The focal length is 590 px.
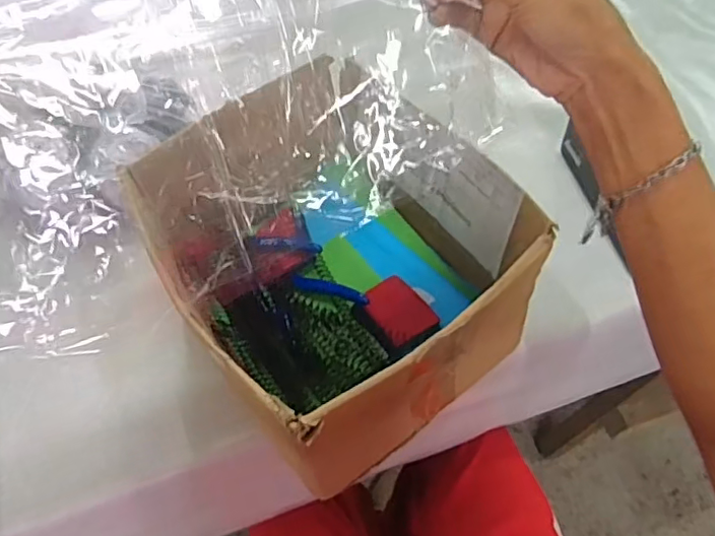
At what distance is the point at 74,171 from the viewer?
588 millimetres

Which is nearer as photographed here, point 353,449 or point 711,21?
point 353,449

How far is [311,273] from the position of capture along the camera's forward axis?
588 mm

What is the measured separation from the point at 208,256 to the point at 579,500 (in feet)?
3.19

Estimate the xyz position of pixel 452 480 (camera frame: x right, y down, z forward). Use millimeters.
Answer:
(110, 246, 691)

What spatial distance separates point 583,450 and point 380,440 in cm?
96.2

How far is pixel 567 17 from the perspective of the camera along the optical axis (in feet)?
1.01

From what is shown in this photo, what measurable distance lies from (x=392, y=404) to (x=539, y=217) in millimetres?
175

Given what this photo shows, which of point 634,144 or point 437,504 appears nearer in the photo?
point 634,144

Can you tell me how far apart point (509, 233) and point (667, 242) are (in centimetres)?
14.9

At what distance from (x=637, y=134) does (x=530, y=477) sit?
473 mm

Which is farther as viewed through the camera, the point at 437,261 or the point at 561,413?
the point at 561,413

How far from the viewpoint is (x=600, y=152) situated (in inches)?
13.77

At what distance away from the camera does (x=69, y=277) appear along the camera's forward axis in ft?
1.85

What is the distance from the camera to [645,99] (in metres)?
0.32

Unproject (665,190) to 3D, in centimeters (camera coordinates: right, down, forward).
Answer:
(16.8, -4.2, 32.9)

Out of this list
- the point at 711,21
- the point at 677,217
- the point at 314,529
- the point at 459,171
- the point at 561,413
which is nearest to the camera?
the point at 677,217

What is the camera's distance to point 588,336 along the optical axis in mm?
586

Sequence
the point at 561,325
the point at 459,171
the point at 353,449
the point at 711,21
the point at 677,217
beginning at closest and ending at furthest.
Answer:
the point at 677,217, the point at 353,449, the point at 459,171, the point at 561,325, the point at 711,21

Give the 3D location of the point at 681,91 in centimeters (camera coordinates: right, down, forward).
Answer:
(40.3, -21.9, 75.3)

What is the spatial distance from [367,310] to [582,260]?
0.21 meters

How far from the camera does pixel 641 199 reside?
34.0cm

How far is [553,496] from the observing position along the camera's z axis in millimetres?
1227
